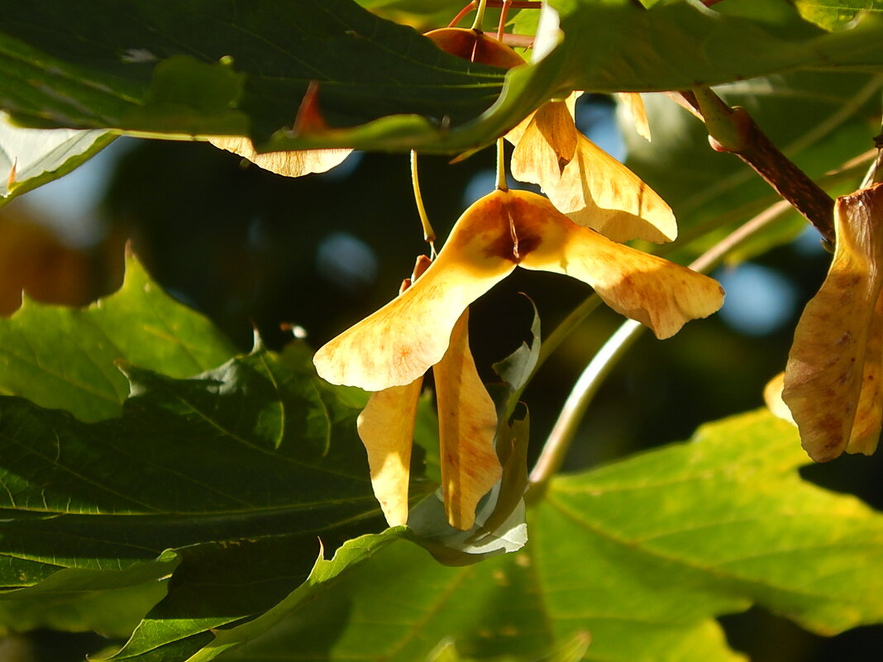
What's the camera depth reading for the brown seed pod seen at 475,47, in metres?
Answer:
0.348
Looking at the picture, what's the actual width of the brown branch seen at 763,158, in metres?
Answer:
0.006
